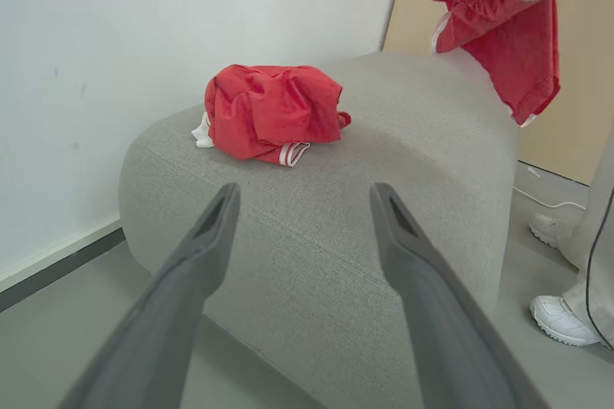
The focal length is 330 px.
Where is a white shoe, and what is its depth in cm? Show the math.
Location: (558, 322)
Endpoints: (550, 336), (574, 313)
Size in pixels = sqrt((574 - 550)**2 + (336 - 313)**2) = 33 px
Physical size ~ 7.0 cm
Depth = focal length * physical size / size in pixels = 330 * 7.0 / 33 = 70.0 cm
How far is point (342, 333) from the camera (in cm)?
35.6
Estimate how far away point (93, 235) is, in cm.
62.9
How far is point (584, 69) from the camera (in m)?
1.173
